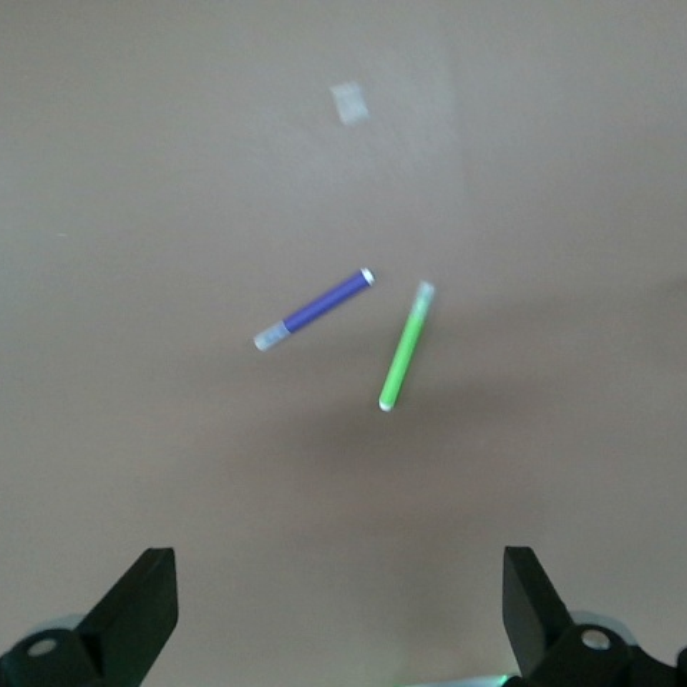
Best lateral move for the gripper to clear the light green pen at <414, 328>: left.
The light green pen at <414, 328> is offset from the purple pen at <362, 278>, in the camera's directions, by 1.9 inches to the right, 1.9 inches down and 0.2 inches forward.
